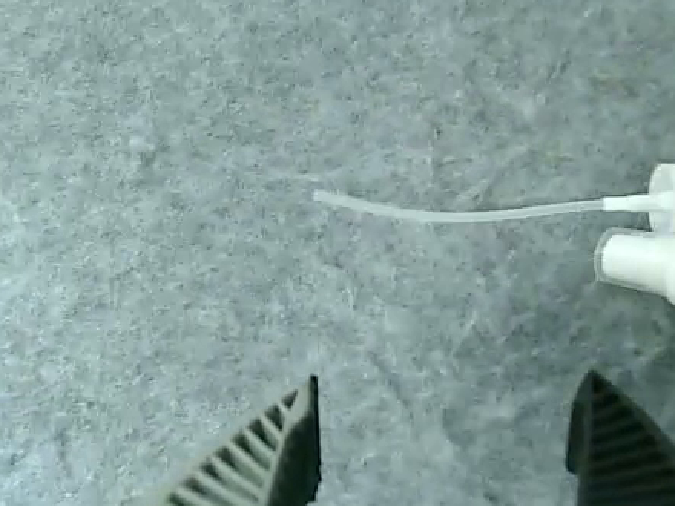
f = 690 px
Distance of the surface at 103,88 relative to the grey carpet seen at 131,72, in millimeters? 11
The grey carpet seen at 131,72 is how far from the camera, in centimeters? 25.2
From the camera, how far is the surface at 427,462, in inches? 7.8
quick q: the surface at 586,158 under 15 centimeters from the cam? nope
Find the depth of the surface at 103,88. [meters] 0.253
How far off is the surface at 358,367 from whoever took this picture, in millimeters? 210
